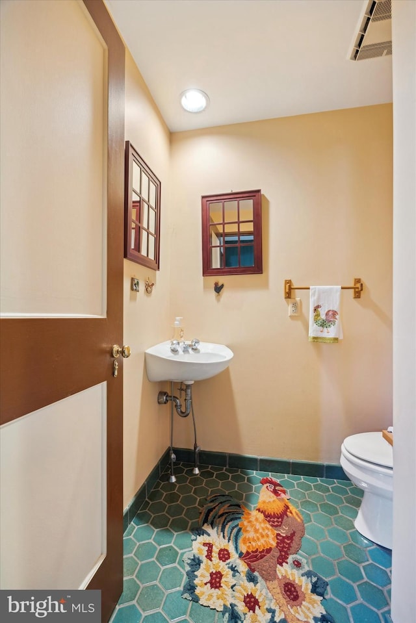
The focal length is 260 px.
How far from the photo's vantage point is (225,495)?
1.59 metres

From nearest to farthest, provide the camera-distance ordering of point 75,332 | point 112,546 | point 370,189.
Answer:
point 75,332
point 112,546
point 370,189

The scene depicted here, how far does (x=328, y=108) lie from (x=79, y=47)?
1646mm

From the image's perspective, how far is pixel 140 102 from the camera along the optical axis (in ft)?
4.98

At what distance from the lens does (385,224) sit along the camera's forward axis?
1.72 meters

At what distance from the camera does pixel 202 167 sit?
1.95 meters

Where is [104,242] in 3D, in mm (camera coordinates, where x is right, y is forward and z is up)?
(-366, 925, 243)

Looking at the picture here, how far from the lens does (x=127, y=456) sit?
1361mm

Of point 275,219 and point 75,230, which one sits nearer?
point 75,230

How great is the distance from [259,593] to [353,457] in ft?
2.36

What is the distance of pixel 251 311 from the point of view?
188cm

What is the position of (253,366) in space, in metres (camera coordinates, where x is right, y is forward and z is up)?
(0.32, 1.88, -0.39)

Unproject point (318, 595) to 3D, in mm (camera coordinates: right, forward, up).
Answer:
(431, 1025, -1112)

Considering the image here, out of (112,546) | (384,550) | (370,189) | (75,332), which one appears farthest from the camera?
(370,189)

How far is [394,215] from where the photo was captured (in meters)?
0.96

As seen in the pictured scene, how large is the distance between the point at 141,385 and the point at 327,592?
1.20m

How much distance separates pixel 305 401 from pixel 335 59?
2.04m

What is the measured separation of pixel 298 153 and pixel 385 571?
2342mm

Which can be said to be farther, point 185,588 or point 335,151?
point 335,151

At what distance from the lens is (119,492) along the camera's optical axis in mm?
1019

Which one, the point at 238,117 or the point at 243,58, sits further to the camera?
the point at 238,117

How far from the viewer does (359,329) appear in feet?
5.73

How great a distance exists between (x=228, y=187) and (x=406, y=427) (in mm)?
1740
